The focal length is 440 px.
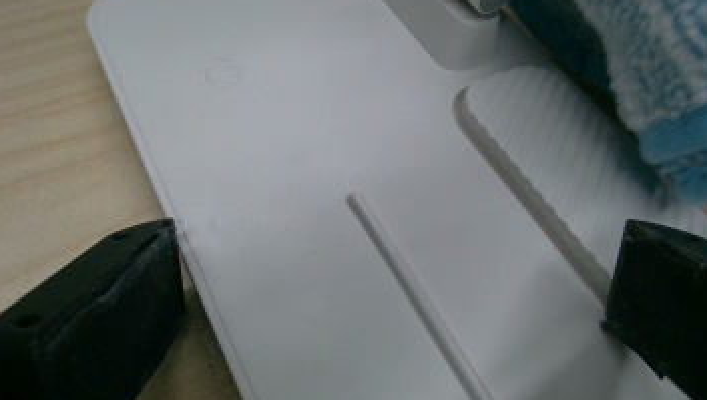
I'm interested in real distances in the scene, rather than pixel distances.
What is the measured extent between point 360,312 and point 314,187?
3.1 centimetres

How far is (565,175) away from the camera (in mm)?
108

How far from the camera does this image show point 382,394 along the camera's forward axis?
0.082m

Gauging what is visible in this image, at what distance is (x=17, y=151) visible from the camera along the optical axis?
110 millimetres

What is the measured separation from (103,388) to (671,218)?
12.2cm

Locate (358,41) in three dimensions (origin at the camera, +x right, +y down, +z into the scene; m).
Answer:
(0.002, -0.047, 0.130)

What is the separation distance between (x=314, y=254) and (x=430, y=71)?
67 mm

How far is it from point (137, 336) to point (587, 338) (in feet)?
0.270

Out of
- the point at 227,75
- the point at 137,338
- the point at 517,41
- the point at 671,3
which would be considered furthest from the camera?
the point at 517,41

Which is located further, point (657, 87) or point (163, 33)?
point (163, 33)

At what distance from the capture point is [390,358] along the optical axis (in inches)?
3.35

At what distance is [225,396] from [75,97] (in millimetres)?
92

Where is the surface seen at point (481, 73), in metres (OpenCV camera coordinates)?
(0.038, -0.037, 0.130)

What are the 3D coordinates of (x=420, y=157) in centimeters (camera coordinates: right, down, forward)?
(1.7, -1.1, 11.1)

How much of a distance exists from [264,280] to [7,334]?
4.5 cm

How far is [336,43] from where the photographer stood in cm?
12.9

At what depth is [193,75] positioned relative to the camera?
11.4 cm

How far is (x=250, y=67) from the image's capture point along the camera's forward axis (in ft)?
0.389

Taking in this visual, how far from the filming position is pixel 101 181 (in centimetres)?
10.9

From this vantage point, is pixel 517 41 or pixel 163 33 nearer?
pixel 163 33

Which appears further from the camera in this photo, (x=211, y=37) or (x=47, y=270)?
(x=211, y=37)

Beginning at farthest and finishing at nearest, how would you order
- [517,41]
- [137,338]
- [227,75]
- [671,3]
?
1. [517,41]
2. [227,75]
3. [671,3]
4. [137,338]

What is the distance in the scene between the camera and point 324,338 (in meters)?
0.085
